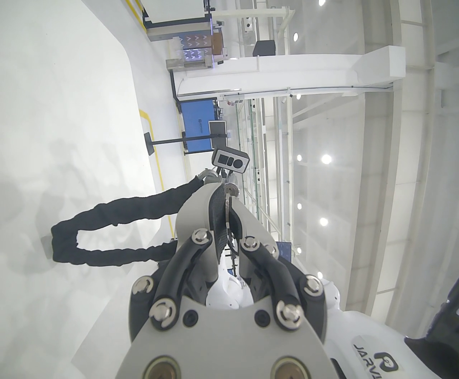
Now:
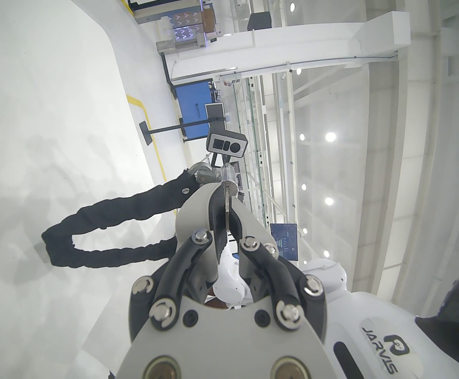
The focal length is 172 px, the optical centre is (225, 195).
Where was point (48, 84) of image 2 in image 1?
[72, 95]
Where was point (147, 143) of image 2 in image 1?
[149, 153]
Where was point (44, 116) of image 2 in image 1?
[66, 124]
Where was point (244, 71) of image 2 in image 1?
[247, 93]
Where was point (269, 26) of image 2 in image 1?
[273, 53]
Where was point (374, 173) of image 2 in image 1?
[368, 197]
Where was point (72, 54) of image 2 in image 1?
[95, 68]
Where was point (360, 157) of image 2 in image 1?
[354, 181]
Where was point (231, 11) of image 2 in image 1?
[238, 37]
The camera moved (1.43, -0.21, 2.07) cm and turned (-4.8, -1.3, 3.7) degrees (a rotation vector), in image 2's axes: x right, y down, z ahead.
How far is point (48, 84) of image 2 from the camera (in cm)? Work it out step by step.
In image 1: (72, 95)
Lens distortion: too large to triangulate
Depth by eye ≈ 25.5 cm
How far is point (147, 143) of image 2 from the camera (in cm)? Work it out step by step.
In image 1: (149, 153)
Lens distortion: small
Without the rotation = (149, 153) rotated by (4.8, 1.3, -3.7) degrees = (149, 143)
Disparity in x = 149 − 147 = 2 px, too small to triangulate
Depth by eye ≈ 245.5 cm
